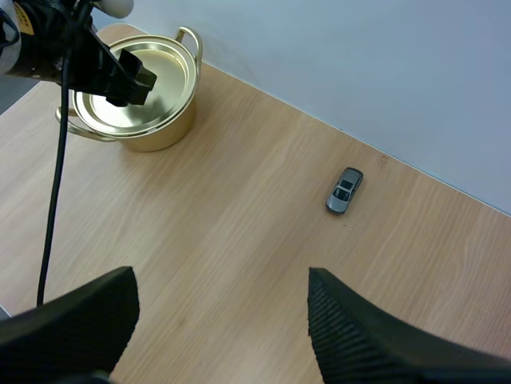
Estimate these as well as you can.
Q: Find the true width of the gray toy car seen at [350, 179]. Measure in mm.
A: 25 millimetres
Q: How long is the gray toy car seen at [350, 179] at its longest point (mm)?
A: 66 millimetres
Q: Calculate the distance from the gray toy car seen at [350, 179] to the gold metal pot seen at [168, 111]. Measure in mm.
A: 248 millimetres
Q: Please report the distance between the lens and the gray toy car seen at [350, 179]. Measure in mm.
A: 392 millimetres
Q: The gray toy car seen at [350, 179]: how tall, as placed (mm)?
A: 21 millimetres
